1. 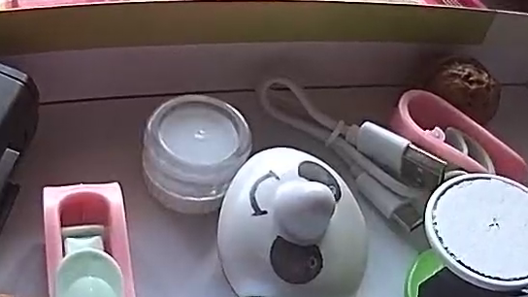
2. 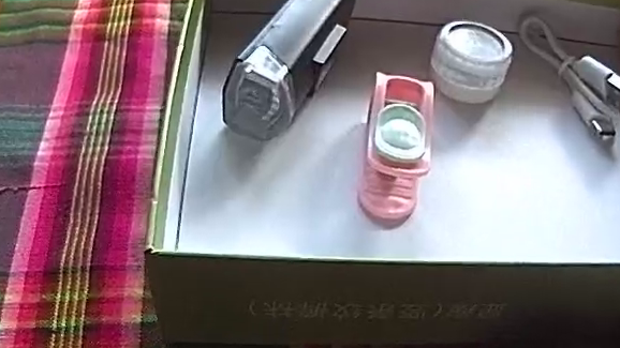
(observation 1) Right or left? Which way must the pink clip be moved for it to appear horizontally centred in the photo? Left.
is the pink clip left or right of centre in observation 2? Right.
